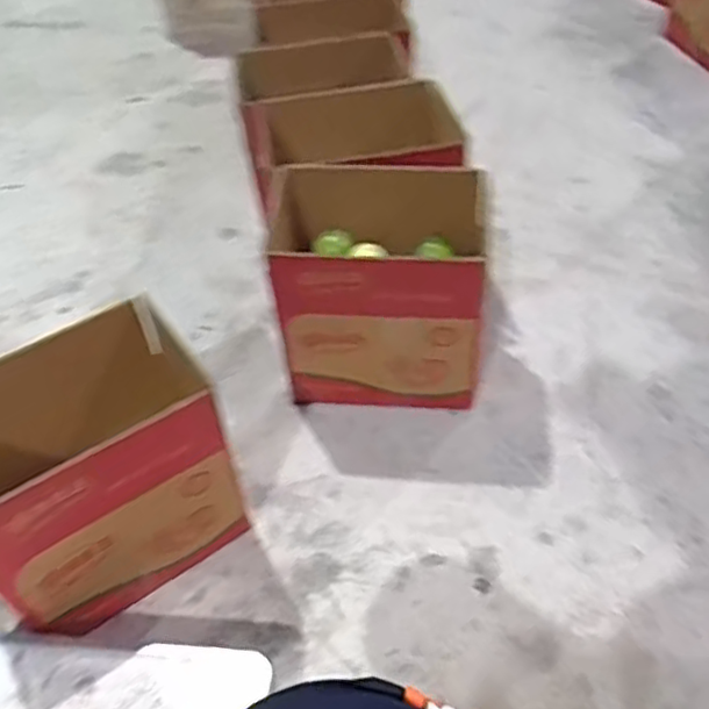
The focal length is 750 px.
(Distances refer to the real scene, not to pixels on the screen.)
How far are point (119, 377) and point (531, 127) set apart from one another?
95.2 cm

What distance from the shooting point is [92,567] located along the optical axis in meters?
0.798

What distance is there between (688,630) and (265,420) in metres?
0.592

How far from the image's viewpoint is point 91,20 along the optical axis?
2.068 m

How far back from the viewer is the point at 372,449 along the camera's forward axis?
3.383ft

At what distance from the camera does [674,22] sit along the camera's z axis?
5.913 ft

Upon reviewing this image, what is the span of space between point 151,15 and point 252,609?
1739 millimetres

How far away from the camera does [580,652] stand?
2.692 ft

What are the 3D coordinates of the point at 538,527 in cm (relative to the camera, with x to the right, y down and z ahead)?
(22.8, 21.3, 92.5)

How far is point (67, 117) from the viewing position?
66.38 inches

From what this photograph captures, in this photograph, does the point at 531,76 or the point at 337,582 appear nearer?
the point at 337,582

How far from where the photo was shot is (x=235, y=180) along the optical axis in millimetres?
1505

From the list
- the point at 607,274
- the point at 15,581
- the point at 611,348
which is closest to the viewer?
the point at 15,581

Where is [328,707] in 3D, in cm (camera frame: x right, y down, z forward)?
(-1.5, 20.3, 43.0)

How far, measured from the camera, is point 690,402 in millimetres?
1058

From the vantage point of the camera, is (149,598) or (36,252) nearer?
(149,598)

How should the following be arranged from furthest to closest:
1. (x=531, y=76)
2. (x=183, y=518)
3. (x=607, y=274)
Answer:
1. (x=531, y=76)
2. (x=607, y=274)
3. (x=183, y=518)

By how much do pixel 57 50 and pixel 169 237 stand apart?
1062 mm

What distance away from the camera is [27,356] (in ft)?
2.689

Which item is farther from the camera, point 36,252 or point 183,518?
point 36,252

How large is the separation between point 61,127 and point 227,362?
0.868 meters

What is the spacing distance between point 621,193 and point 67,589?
1177 millimetres

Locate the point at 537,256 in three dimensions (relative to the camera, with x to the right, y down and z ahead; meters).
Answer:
(0.316, -0.170, 1.291)
